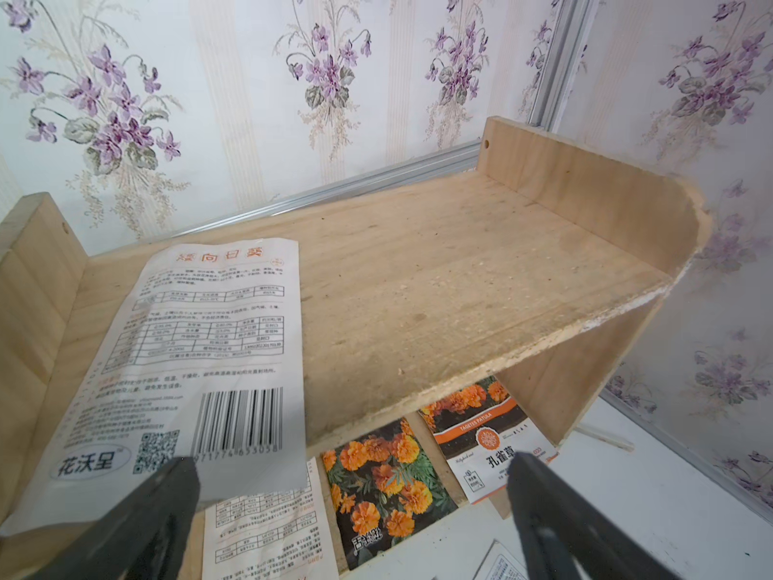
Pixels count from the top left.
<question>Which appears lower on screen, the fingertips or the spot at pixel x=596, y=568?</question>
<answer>the spot at pixel x=596, y=568</answer>
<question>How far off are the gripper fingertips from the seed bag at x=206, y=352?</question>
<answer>11.0 cm</answer>
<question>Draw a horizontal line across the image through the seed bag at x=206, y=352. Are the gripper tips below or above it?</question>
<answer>below</answer>
